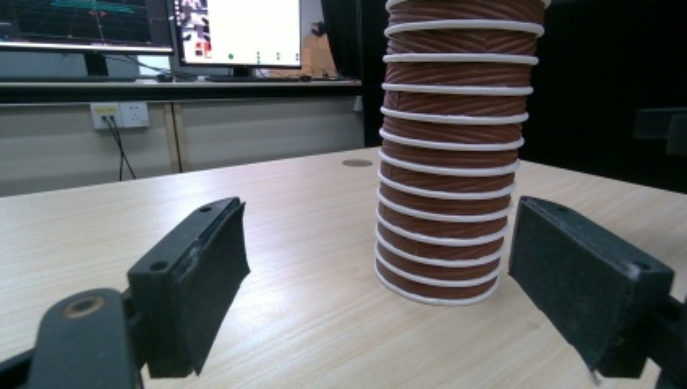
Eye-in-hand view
**Tell me if the spot at (250, 148) is beyond 35 inches from the camera. True or false?**
True.

**Tell me if the wall socket at pixel (119, 115) is beyond 100 inches from the camera. True or false?**
False.

**Tell me if the spot at (46, 62) is beyond 26 inches from the camera. True or false?**
True.

**Tell me if the spot at (193, 183) is beyond 8 inches from the camera. True or false?**
True.

**Tell me if the spot at (195, 179) is beyond 15 inches from the camera. True or false?**
True.

**Tell me if the spot at (561, 172) is beyond 50 inches from the camera. True or false?**
False.

**Work out how far the spot at (504, 170) is from the camera's viewpoint.**
The depth is 7.6 inches.

